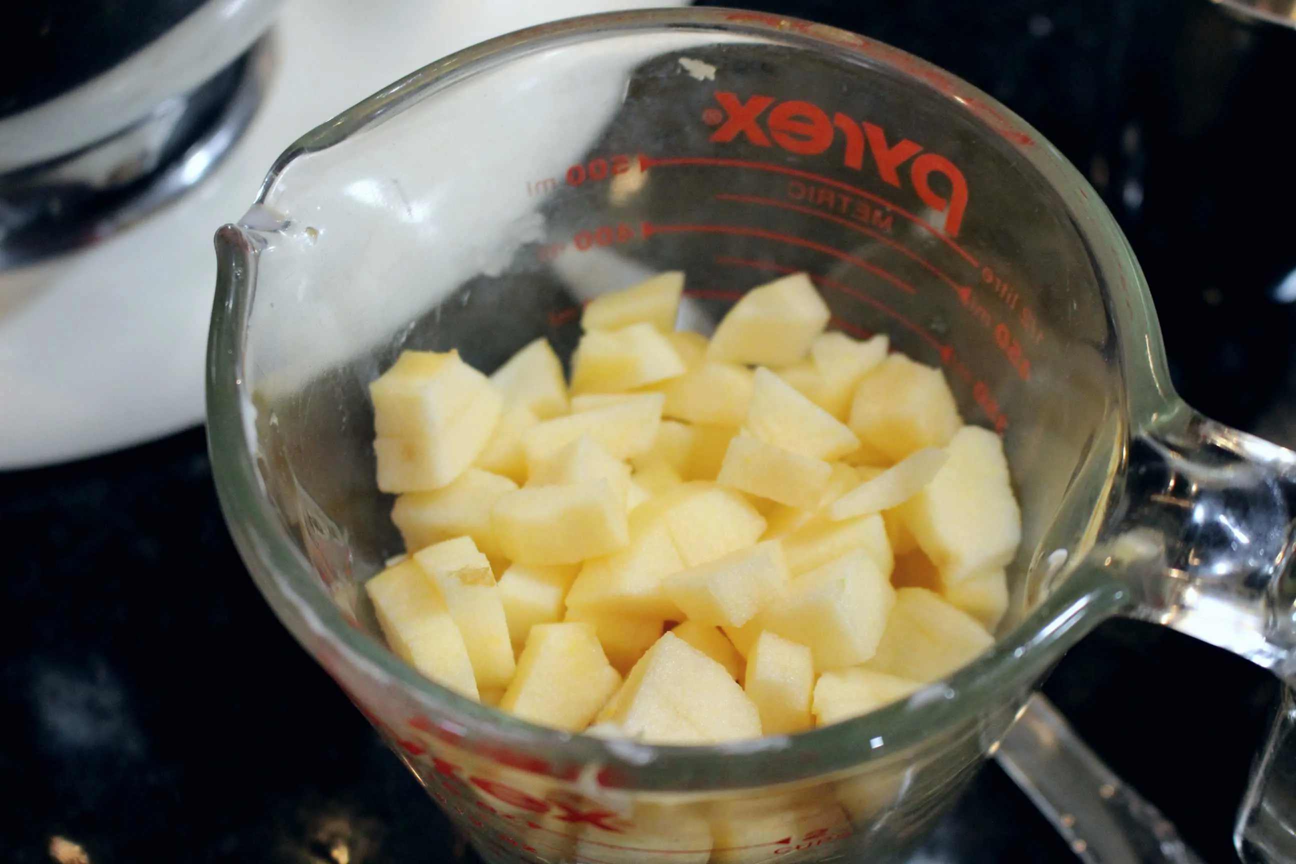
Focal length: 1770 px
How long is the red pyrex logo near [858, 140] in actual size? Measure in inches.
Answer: Around 1.6 inches.
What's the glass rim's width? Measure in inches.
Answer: Around 4.4 inches.
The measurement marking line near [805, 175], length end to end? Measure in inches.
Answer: Around 2.2 inches.
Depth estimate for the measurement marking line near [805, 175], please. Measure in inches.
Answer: Around 10.7 inches.
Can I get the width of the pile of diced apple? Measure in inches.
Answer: Around 3.5 inches.
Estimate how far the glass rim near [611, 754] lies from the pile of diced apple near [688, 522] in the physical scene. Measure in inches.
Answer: Around 2.6 inches.
